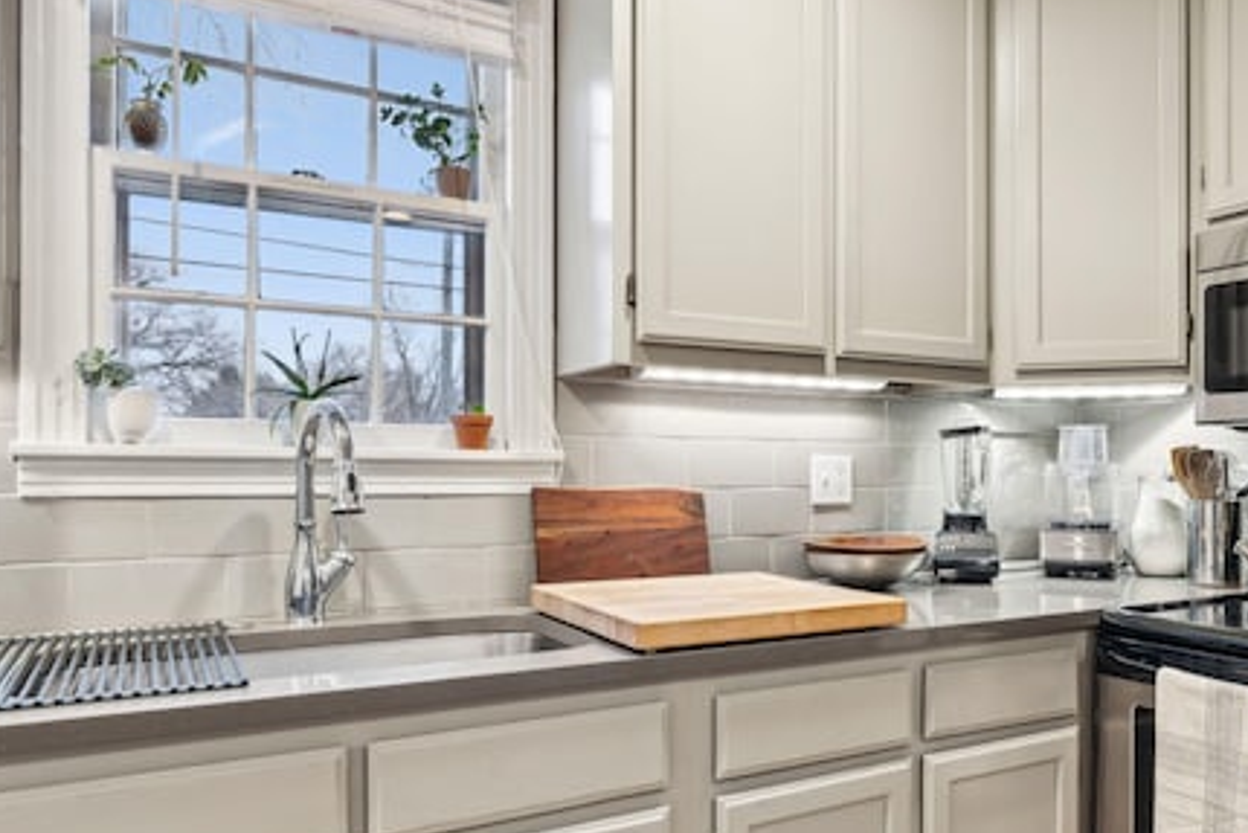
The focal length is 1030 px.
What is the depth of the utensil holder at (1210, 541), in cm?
232.4
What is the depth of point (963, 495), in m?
2.361
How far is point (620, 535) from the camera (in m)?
2.082
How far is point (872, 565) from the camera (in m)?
2.194
